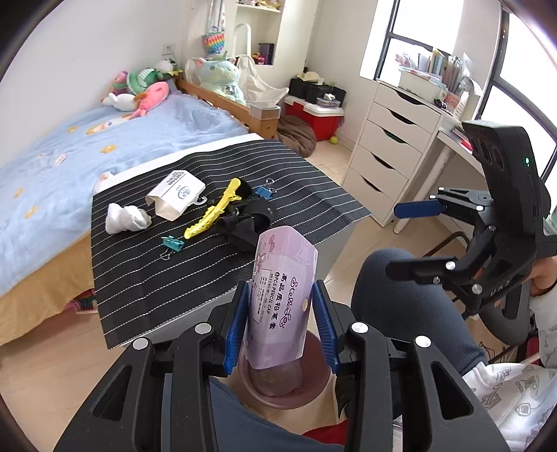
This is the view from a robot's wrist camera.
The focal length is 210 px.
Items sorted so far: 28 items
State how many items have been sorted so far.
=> 28 items
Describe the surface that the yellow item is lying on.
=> It is lying on a black surface with thin pale stripes.
Say the depth of the spot near (x=284, y=278).
=> That's 93 mm.
Is distance camera to point (x=376, y=121) smaller than 2100 mm? True or false?
=> true
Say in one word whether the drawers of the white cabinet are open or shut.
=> Shut
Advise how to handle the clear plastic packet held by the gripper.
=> Grip it gently, without crushing it.
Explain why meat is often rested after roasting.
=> Resting lets the juices settle back through the meat, so less is lost when it is carved.
Point (x=382, y=81) and point (x=370, y=321): which is further from the camera?
=> Point (x=382, y=81) is the more distant one.
